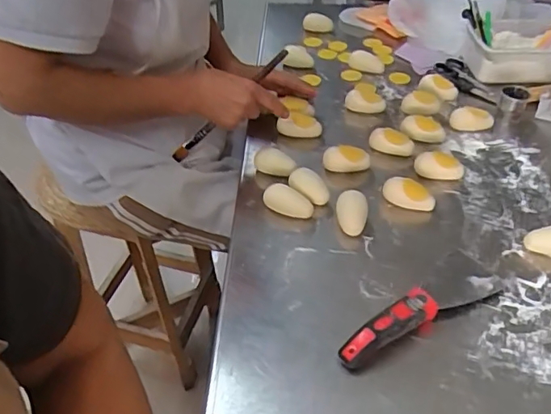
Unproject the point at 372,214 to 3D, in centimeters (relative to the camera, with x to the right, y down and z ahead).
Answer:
(13.7, 1.1, 71.9)

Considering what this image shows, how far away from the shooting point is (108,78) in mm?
637

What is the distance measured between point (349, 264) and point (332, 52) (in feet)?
2.018

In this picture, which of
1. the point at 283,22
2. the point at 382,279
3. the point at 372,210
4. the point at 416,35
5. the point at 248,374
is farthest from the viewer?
the point at 283,22

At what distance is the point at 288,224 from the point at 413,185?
18.1 centimetres

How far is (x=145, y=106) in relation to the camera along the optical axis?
2.166 ft

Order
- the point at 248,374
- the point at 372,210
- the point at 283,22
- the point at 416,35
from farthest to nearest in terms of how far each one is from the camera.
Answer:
the point at 283,22 → the point at 416,35 → the point at 372,210 → the point at 248,374

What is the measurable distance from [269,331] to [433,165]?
0.373 meters

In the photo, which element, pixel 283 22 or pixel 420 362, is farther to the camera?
pixel 283 22

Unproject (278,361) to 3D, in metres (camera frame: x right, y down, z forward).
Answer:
(0.003, 0.164, 0.542)

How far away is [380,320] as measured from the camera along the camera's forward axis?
543mm

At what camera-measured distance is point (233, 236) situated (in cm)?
68.3

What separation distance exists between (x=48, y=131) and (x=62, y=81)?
142 mm

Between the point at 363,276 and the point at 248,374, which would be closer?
the point at 248,374

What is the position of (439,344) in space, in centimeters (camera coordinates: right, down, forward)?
(17.9, 15.1, 55.8)

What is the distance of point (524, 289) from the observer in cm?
61.7

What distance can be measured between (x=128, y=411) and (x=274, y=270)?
301 mm

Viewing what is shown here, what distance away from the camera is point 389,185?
708 millimetres

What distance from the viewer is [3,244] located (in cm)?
27.6

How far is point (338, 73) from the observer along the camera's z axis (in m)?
1.026

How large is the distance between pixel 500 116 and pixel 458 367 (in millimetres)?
503

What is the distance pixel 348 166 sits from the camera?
0.771 metres

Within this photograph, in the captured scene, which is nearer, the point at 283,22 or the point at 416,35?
the point at 416,35
